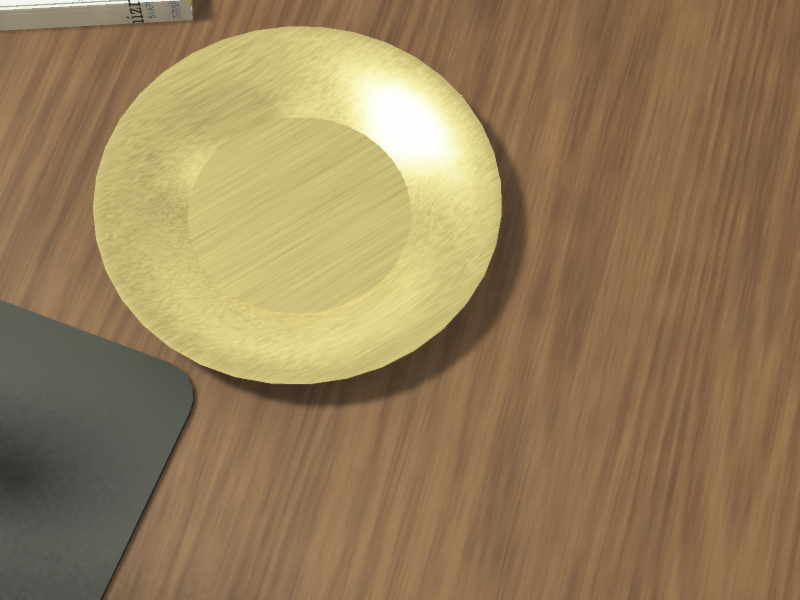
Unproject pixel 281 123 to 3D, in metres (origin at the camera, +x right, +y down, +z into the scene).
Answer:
(-0.044, -0.065, 0.585)

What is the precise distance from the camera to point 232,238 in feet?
1.85

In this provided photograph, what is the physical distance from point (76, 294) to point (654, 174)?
0.21 metres

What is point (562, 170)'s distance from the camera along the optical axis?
0.58m

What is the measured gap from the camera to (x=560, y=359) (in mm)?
551

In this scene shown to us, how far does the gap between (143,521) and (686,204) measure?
224mm

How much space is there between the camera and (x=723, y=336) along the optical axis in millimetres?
556

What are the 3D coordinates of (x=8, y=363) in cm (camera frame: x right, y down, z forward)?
(-13.4, 2.2, 54.4)

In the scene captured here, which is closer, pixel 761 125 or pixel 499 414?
pixel 499 414

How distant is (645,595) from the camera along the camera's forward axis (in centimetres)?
51.6

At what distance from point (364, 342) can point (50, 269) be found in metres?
0.12

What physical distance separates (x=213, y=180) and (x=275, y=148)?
2.6 cm

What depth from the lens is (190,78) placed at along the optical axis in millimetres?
580

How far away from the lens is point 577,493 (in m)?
0.53

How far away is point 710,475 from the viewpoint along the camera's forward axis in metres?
0.53

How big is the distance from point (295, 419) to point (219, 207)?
85mm

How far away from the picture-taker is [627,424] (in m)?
0.54

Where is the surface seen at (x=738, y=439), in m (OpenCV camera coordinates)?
(0.115, 0.047, 0.539)

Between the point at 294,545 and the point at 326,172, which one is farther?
the point at 326,172

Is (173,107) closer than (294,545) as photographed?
No

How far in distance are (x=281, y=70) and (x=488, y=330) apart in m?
0.12
